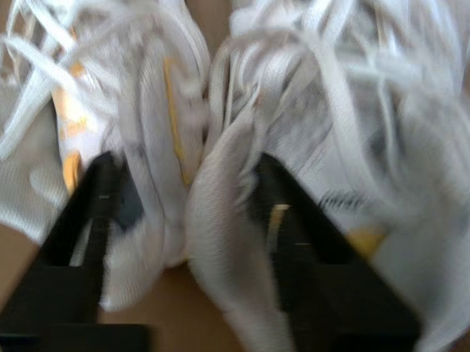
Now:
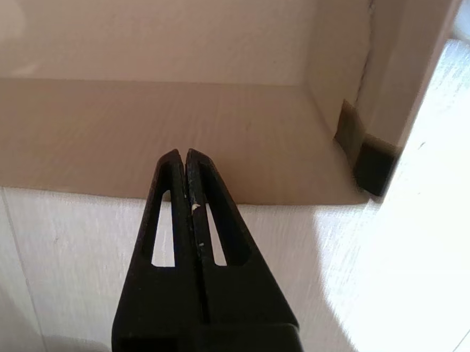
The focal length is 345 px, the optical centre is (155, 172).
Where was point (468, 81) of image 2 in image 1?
out of view
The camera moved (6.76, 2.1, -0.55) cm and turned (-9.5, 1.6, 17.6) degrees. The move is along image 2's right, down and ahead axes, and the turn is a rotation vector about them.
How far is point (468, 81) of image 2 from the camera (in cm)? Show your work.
Same point in image 1: out of view, so can't triangulate
Depth ≈ 19.4 cm
